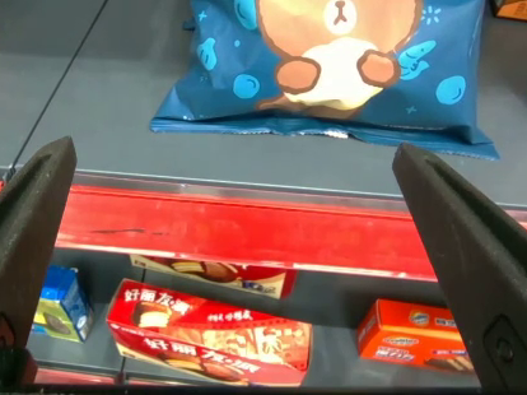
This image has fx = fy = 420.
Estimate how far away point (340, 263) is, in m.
0.230
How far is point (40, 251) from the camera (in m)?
0.097
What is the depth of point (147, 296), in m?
0.493
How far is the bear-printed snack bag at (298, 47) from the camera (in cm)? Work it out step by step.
Actual size: about 14.8 cm
Opposite edges: (192, 47), (479, 47)
Size in pixels = 479 - 192 = 287 px
Depth = focal length * actual size / size in pixels = 420 * 14.8 / 287 = 21.7 cm
